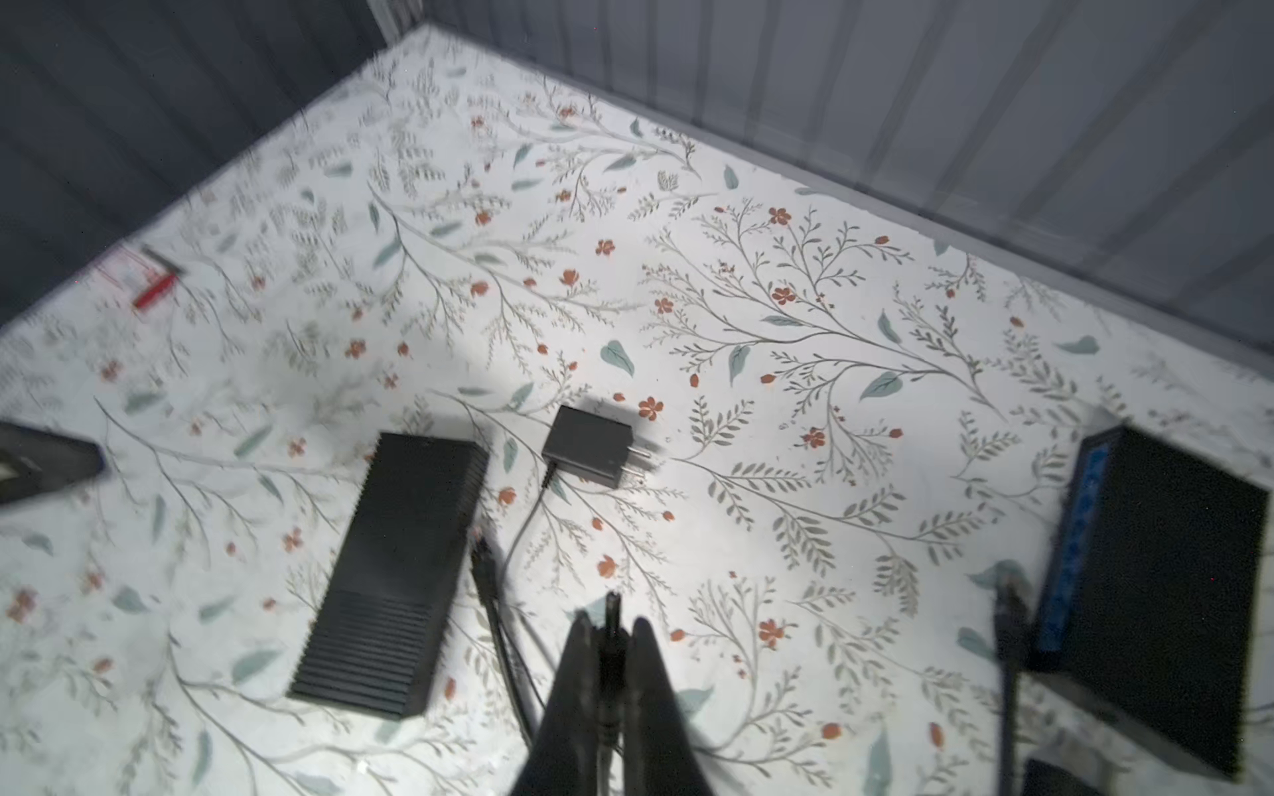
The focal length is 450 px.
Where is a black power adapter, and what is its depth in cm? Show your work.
Position in the image: (588, 445)
Opposite edges: (547, 435), (628, 459)
Size in pixels = sqrt((628 - 547)^2 + (459 - 435)^2) = 84 px
True size: about 5.2 cm
Depth = focal length * true size / size in pixels = 450 * 5.2 / 84 = 27.9 cm
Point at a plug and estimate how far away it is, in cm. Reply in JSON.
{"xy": [611, 607], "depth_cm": 9.3}
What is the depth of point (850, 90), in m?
0.350
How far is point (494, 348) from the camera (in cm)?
34.1
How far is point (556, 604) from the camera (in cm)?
26.2
